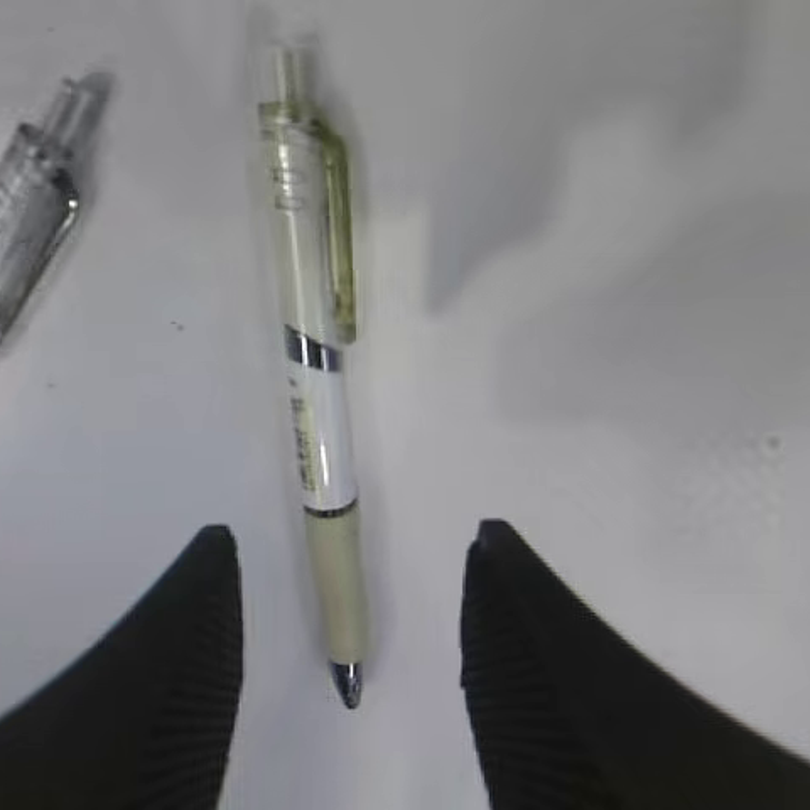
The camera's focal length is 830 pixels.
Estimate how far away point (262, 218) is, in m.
0.17
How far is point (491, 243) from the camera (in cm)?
16.8
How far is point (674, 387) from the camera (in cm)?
17.9
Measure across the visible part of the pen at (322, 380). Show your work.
Physical span ~ 14.7 cm
Opposite edges: (295, 50), (350, 707)
Span in pixels = sqrt((350 - 295)**2 + (707 - 50)**2) = 659 px
